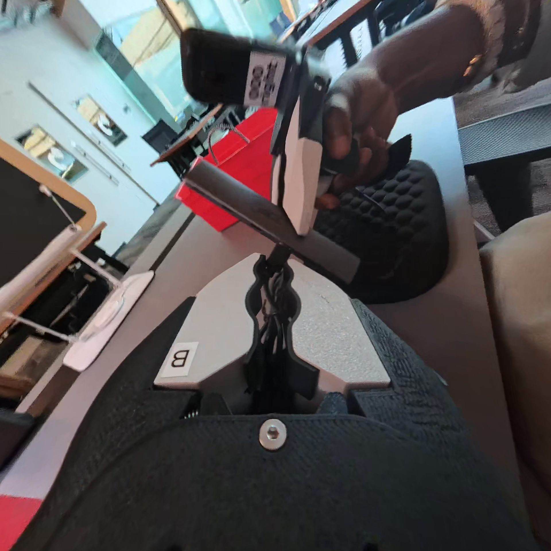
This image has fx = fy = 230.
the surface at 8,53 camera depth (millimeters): 3345
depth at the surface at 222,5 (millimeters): 4740
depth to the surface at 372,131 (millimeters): 184
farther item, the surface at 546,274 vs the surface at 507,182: surface at 507,182
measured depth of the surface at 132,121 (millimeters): 4648
